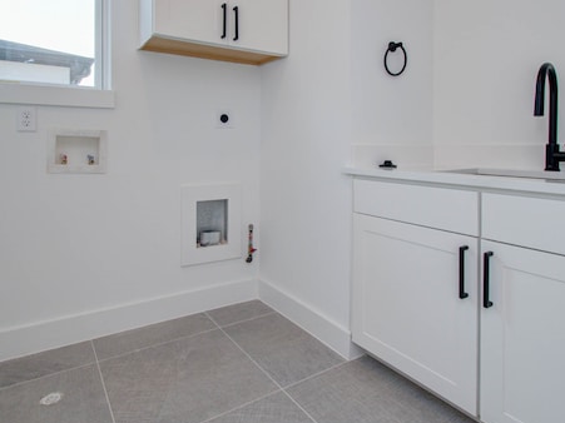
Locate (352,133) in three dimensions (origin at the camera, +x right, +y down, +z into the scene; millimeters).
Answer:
(321, -358, 1897)

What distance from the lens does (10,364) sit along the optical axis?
1.88 m

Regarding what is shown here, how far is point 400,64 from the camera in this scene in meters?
2.05

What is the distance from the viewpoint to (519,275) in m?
1.26

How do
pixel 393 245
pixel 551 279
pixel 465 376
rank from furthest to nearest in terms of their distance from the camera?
pixel 393 245
pixel 465 376
pixel 551 279

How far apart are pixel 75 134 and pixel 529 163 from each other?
2102mm

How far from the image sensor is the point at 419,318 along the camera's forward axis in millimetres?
1588

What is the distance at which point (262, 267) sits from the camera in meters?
2.67

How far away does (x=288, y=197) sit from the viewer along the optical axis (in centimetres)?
236

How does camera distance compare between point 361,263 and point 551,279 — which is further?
point 361,263

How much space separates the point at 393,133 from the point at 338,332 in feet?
3.32

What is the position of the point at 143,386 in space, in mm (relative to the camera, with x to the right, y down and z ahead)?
(-583, 734, 1712)

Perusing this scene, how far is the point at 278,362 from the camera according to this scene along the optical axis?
1.91 meters

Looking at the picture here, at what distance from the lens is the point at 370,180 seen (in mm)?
1796

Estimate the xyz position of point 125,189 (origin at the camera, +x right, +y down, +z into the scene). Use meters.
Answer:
(-0.84, -0.12, 2.20)

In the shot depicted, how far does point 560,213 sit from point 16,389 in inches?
81.6

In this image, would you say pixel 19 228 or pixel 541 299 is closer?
pixel 541 299

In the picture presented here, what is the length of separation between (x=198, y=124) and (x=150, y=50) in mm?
454

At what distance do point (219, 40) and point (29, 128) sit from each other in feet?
3.26

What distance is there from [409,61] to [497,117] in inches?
19.9

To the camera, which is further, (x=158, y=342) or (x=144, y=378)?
(x=158, y=342)

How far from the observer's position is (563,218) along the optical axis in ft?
3.76

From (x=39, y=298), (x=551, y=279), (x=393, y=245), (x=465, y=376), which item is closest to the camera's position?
(x=551, y=279)
